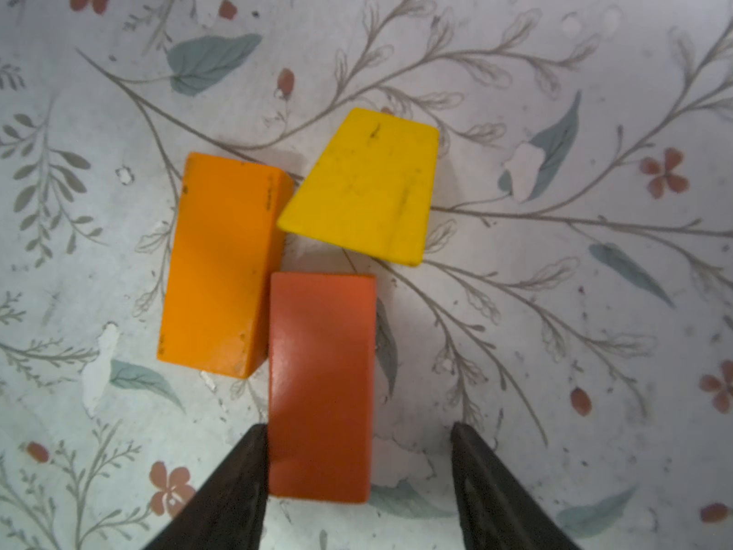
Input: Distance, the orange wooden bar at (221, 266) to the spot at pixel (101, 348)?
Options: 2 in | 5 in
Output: 2 in
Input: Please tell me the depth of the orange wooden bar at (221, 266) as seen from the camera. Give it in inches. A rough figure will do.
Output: 3 in
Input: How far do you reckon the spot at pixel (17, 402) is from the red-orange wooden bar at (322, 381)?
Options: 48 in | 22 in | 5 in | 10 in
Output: 5 in
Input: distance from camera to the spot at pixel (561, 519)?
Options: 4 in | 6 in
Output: 4 in
